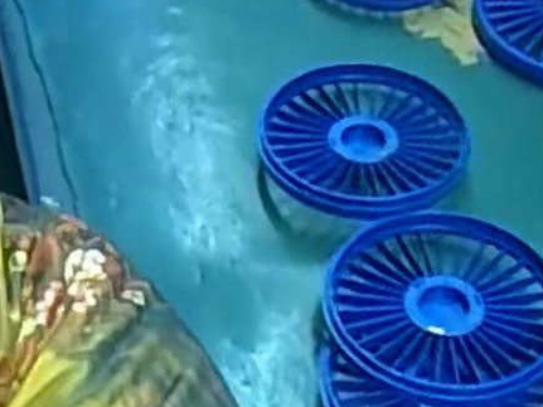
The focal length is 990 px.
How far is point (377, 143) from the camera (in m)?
0.414
